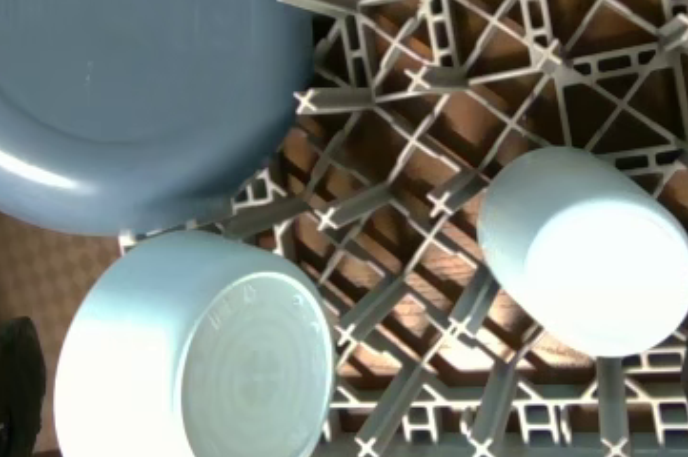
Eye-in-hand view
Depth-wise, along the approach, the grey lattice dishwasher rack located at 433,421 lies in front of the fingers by 18.3 cm.
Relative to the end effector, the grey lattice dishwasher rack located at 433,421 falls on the right.
